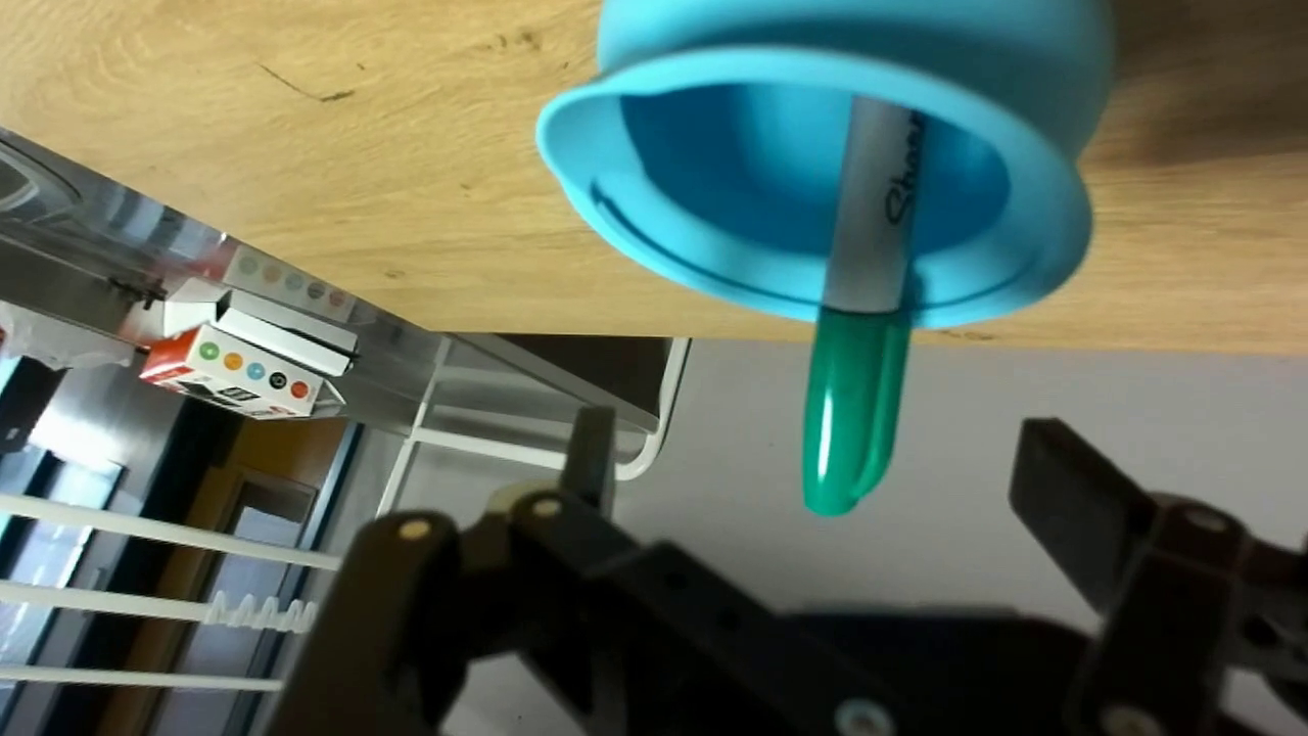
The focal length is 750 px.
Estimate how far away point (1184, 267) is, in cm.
26.2
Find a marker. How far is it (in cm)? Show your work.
Pixel: (865, 325)
Opposite edges: (823, 303), (909, 316)
Apparent size = sqrt((909 - 823)^2 + (316 - 303)^2) = 87 px
True size ≈ 1.9 cm
Depth = focal length * true size / apparent size = 750 * 1.9 / 87 = 16.4 cm
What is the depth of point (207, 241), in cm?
79.4
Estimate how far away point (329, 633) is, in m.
0.088
